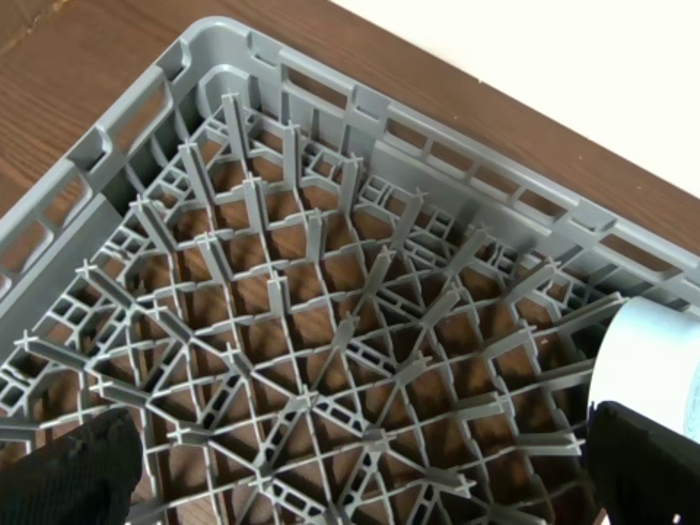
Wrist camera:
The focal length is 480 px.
The depth at the blue bowl at (654, 371) is 29.4 centimeters.
Depth-wise, of pixel (334, 493) and pixel (137, 232), the nearer is pixel (334, 493).
Given pixel (204, 382) and pixel (411, 37), the farther one from the lens is pixel (411, 37).
Pixel (185, 394) appears at a camera distance of 35.5 centimeters.
Along the camera's viewing axis, pixel (328, 258) is 40.8 centimeters out.
Measured point to point, pixel (411, 37) and the blue bowl at (654, 371) are 40.4 centimeters apart.
